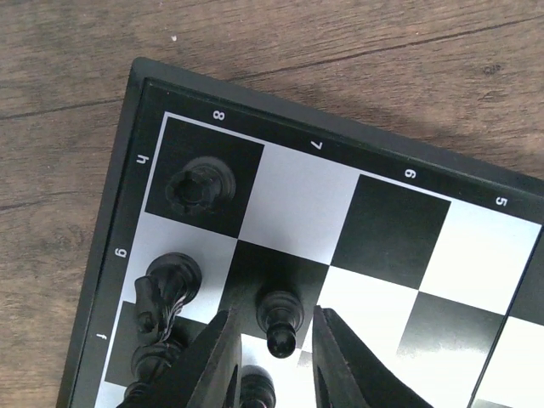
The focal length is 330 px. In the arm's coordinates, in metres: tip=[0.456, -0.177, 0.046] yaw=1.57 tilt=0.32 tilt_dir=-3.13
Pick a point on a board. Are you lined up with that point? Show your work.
Board: at (397, 233)
Spot straight below the gripper: (277, 318)
Offset right in the picture ~ 0.040 m
Offset up in the picture ~ 0.024 m
Picture right, in the arm's axes = (cos(yaw), sin(yaw)) = (cos(1.57), sin(1.57)) = (0.001, 1.000)
Picture up, in the arm's axes = (-sin(yaw), cos(yaw)) = (-1.000, 0.001)
Move = offset right * picture right + offset up * picture up = 0.040 * (0.001, 1.000) + 0.024 * (-1.000, 0.001) = (-0.024, 0.040) m
Goal = tip + move = (0.456, -0.177) + (-0.024, 0.040) = (0.432, -0.137) m
Distance to move = sqrt((-0.024)**2 + 0.040**2) = 0.047 m
Lined up (within 0.02 m)? 0.047 >= 0.02, so no
